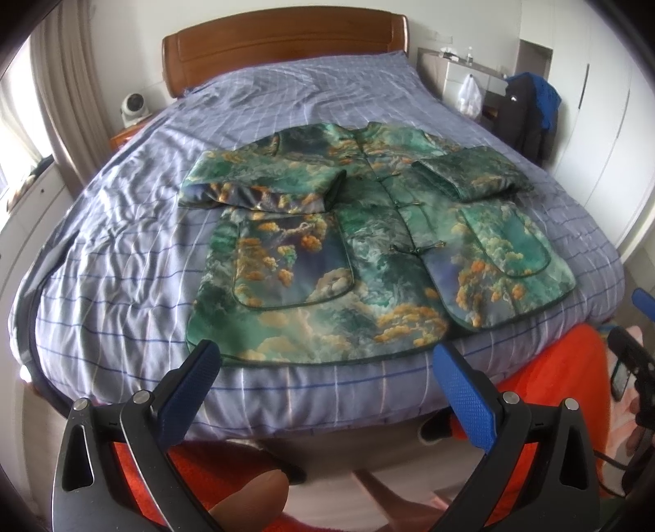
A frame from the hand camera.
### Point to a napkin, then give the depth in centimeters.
No napkin in this image

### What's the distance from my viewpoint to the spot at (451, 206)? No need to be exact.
36 centimetres

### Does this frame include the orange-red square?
No

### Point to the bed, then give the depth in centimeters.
(123, 246), 38 centimetres

